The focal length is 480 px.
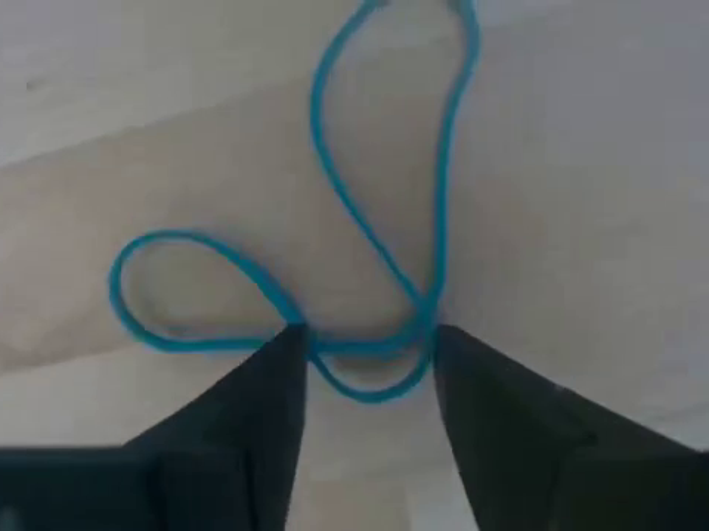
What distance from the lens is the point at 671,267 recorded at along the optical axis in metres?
0.11

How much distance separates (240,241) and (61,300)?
4.7cm

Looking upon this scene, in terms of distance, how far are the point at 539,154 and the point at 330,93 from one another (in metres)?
0.05

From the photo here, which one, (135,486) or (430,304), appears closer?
(135,486)

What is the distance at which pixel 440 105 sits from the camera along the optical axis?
101 millimetres

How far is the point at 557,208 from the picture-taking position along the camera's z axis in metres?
0.10

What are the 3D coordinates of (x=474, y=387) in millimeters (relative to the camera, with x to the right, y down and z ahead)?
(21, 21, 84)

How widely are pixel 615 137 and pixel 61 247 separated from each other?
124 millimetres

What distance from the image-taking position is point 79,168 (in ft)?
0.34

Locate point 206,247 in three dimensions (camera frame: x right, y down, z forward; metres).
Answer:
(-0.034, -0.004, 0.108)

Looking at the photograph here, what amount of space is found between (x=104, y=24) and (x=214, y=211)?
0.05m

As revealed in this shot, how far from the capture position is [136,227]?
0.353 ft

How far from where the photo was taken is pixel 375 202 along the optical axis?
105 millimetres

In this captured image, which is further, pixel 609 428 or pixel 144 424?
pixel 144 424

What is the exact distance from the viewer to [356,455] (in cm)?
11.7

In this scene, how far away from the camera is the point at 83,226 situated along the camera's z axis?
10.8 centimetres

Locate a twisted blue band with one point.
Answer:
(315, 102)

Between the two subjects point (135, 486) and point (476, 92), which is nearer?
point (135, 486)
